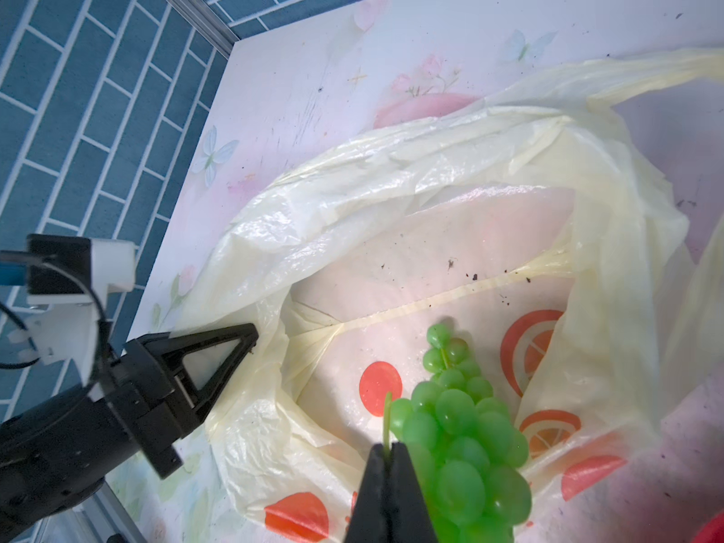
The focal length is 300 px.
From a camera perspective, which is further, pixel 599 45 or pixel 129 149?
pixel 129 149

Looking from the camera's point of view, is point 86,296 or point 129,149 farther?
point 129,149

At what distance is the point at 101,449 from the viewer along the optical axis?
0.619ft

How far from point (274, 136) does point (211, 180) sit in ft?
0.465

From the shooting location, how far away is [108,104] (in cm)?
51.4

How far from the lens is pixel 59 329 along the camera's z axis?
0.191 metres

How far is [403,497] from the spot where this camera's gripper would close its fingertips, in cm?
2.5

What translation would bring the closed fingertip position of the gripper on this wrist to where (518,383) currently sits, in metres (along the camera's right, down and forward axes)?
(0.106, 0.022, 0.117)

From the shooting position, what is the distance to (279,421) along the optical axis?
10.14 inches

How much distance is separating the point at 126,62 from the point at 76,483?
0.583 meters

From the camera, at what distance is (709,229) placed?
0.584 feet

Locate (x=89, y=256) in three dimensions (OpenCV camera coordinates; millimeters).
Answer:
(-158, -8, 188)

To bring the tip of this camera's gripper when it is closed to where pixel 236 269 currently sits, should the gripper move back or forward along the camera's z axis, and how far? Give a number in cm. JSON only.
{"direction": "forward", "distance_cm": 11.2}

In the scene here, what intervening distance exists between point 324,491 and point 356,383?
0.081m

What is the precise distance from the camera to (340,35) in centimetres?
43.9

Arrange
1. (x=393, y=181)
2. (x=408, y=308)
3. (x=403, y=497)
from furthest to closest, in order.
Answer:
(x=408, y=308)
(x=393, y=181)
(x=403, y=497)

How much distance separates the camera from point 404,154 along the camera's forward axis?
5.59 inches

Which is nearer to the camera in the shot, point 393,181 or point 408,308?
point 393,181

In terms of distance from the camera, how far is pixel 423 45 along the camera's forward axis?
351 millimetres

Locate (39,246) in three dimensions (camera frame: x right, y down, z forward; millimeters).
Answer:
(-173, -12, 176)

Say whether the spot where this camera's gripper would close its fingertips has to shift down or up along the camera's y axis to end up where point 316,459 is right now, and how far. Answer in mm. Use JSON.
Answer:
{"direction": "down", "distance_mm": 86}

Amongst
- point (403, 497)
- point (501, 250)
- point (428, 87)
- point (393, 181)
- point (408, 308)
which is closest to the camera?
point (403, 497)

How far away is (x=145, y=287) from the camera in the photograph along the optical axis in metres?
0.553

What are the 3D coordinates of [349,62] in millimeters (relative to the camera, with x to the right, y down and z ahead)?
(-15, -257, 413)

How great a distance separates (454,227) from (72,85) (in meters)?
0.588

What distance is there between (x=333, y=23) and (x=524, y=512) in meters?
0.551
